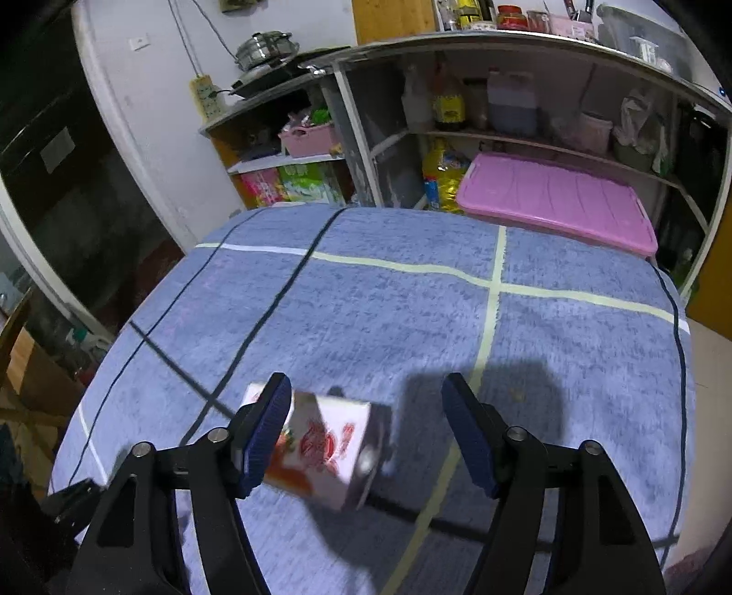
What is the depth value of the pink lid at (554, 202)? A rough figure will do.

~515 millimetres

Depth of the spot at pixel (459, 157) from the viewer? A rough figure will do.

~863 millimetres

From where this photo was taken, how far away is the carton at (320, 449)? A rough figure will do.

~110 millimetres

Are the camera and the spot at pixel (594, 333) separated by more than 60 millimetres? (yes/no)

yes

